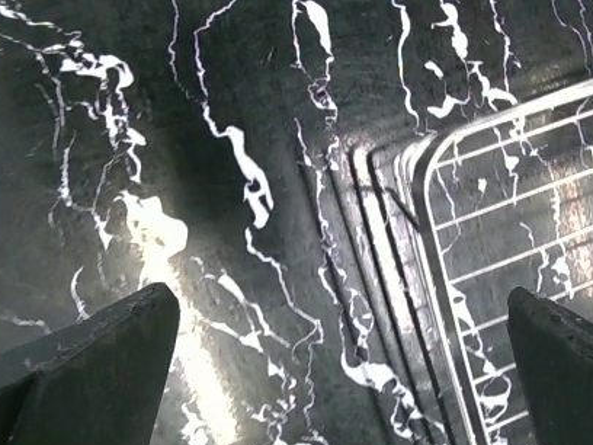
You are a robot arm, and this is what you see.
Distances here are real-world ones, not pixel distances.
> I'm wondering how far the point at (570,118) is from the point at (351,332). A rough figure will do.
About 17 cm
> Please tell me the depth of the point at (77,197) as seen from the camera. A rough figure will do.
About 28 cm
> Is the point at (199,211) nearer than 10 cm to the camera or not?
No
